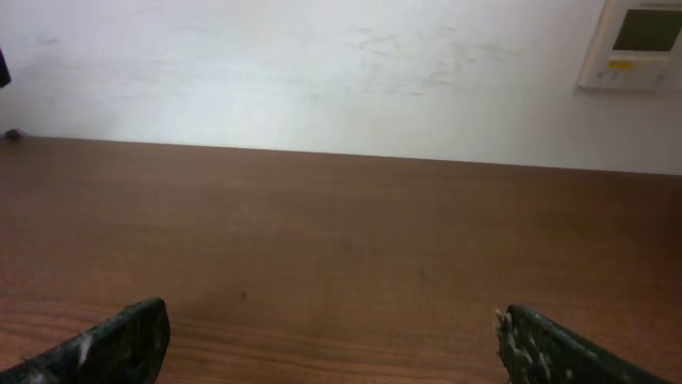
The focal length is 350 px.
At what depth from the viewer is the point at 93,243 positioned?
38.5 centimetres

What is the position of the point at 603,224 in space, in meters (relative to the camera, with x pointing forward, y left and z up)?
(0.452, -0.351, -0.044)

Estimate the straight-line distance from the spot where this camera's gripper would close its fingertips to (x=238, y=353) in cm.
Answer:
21.5

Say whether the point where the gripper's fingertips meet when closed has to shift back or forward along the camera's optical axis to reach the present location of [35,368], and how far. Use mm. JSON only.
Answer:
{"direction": "back", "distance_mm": 38}

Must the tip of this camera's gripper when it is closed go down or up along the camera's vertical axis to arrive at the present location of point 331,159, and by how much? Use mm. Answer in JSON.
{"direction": "up", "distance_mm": 91}

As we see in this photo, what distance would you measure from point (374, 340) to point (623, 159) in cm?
58.1

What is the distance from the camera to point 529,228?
436 mm

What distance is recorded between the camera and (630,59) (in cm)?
50.6

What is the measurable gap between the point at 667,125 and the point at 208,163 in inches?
29.72

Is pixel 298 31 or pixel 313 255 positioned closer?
pixel 313 255

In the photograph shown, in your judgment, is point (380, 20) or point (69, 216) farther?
point (380, 20)

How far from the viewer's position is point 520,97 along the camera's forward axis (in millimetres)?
556

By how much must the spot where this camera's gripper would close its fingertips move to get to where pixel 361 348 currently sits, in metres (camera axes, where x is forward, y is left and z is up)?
(0.185, -0.019, -0.092)

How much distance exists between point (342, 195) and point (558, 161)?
40.0 centimetres

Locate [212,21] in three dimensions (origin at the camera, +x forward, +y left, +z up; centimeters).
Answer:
(54.2, 19.8, 26.7)

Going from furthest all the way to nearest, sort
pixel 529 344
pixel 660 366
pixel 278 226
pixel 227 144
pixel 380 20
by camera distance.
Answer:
pixel 227 144, pixel 380 20, pixel 278 226, pixel 660 366, pixel 529 344

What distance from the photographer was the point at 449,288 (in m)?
0.341

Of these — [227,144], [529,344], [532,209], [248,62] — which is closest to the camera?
[529,344]

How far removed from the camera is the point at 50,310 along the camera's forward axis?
11.91 inches

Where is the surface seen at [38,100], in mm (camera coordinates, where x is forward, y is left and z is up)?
(628, 548, 166)

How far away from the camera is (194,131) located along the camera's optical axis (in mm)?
632

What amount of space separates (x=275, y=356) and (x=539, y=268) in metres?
0.290

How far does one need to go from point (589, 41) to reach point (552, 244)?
1.072 feet

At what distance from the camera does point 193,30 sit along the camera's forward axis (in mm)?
549

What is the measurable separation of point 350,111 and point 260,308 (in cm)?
38.0

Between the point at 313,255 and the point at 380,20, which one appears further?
the point at 380,20

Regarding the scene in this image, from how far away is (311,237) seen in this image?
408 mm
